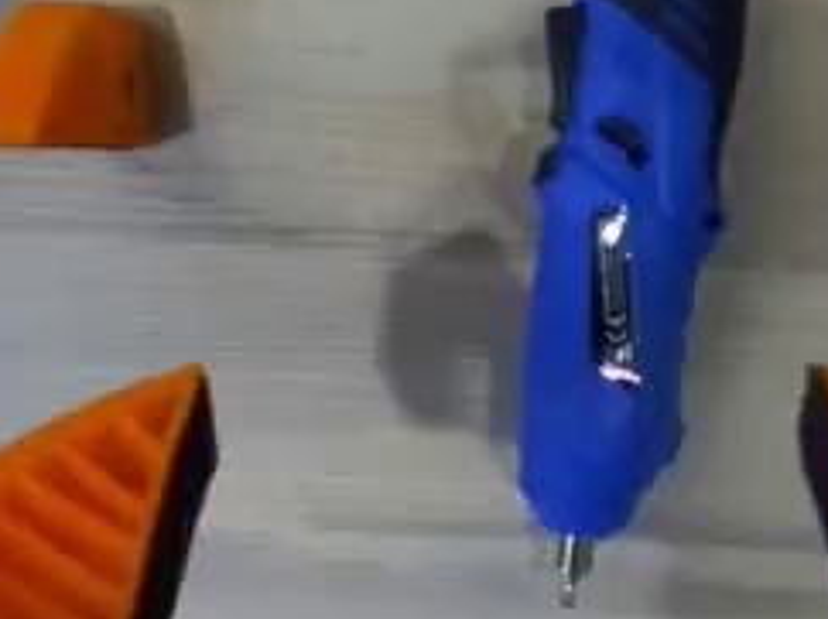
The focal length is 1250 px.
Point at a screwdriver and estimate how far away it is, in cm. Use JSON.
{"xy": [644, 32], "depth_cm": 33.5}
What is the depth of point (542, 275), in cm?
35.1
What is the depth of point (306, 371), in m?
0.393
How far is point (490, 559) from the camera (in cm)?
40.1
